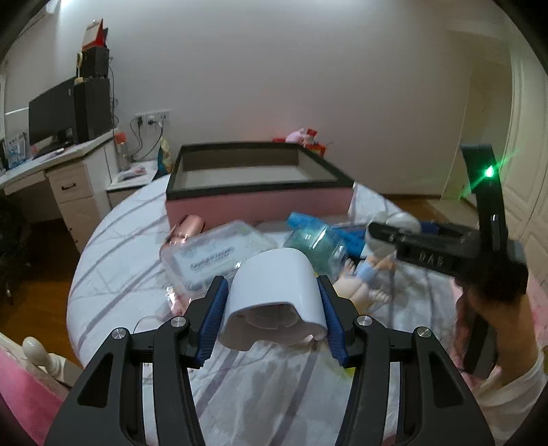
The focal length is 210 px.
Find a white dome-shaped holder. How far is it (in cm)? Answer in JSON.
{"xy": [274, 297], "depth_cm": 8.8}
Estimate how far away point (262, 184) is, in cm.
27.2
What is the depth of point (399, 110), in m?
1.536
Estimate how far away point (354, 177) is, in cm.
185.4
